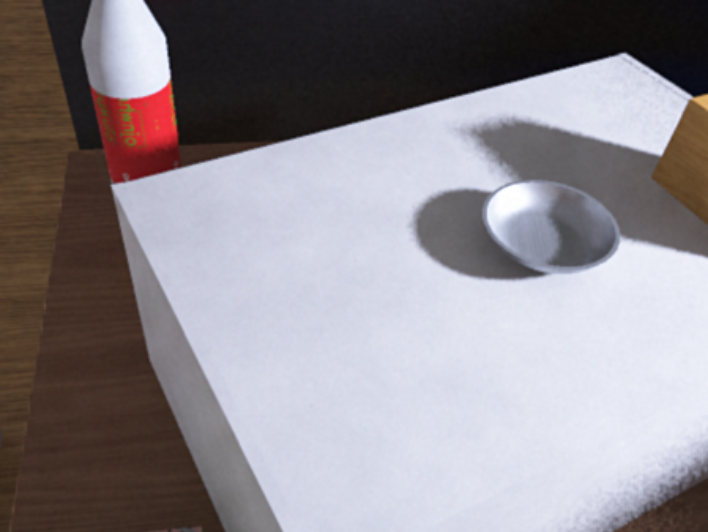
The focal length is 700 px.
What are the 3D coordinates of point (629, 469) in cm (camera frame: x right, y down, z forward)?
(16.7, 12.4, 42.5)

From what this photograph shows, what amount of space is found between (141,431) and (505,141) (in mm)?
378

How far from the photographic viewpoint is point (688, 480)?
1.798ft

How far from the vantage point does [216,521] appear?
517 millimetres

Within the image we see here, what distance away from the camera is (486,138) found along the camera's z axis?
1.832 feet

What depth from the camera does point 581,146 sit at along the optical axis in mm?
560

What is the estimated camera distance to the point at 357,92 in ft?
3.19

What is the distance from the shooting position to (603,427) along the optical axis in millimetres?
372

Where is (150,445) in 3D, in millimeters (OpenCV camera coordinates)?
(-168, 148, 558)

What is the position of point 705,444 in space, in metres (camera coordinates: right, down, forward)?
(0.241, 0.122, 0.483)

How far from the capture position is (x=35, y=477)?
529 millimetres

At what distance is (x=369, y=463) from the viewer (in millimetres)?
345

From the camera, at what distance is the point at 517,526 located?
0.39m
